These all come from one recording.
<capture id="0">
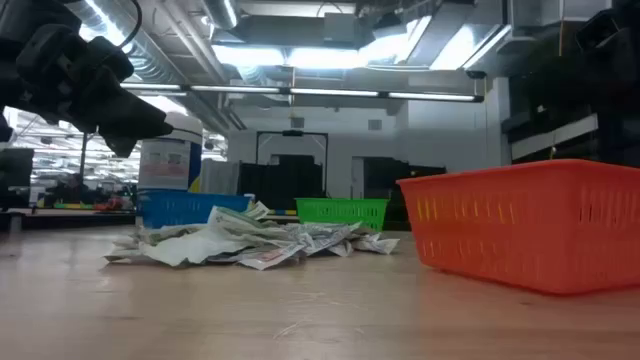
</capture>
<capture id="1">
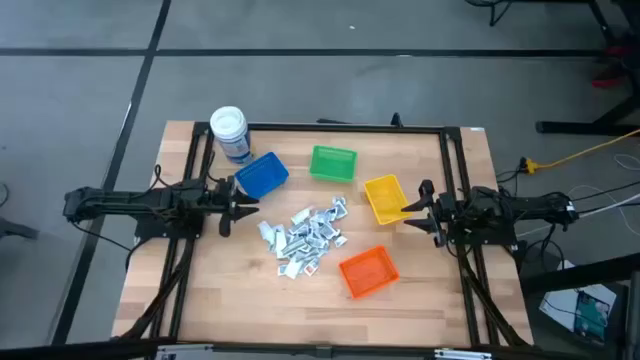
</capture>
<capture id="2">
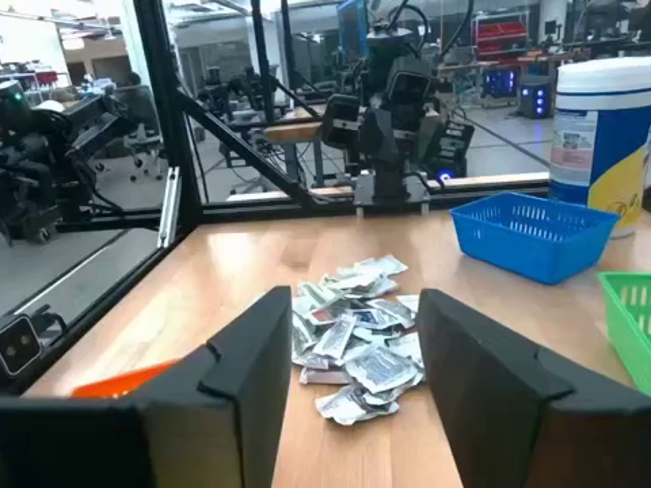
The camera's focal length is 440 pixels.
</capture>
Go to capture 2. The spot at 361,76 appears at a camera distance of 57.9 centimeters.
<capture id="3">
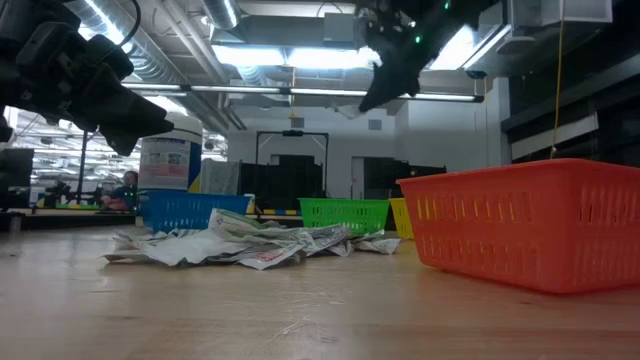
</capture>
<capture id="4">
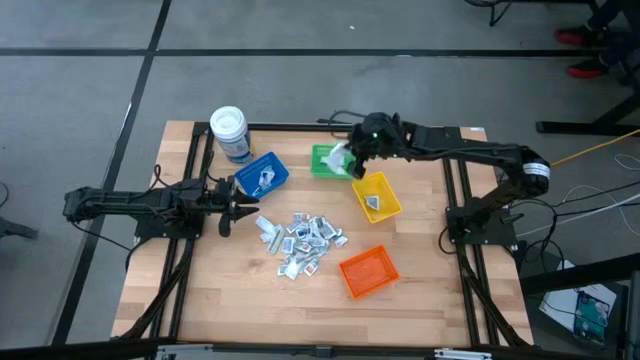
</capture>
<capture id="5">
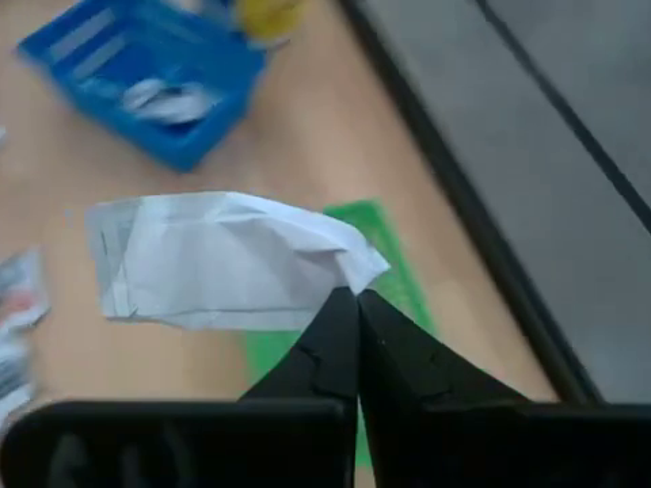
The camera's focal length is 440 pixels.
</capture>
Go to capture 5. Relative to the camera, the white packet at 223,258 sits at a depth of 12.6 centimeters.
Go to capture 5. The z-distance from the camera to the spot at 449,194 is 39.0 centimeters.
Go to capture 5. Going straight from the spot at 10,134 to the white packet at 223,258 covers 32.6 centimeters.
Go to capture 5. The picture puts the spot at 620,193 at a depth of 159.0 centimeters.
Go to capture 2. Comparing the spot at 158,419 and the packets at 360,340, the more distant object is the packets at 360,340.
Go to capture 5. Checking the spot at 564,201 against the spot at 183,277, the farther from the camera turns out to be the spot at 564,201.
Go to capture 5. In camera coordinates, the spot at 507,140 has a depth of 161.1 centimeters.
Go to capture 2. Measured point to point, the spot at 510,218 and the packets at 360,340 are 33.5 centimeters apart.
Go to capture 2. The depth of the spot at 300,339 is 40.6 centimeters.
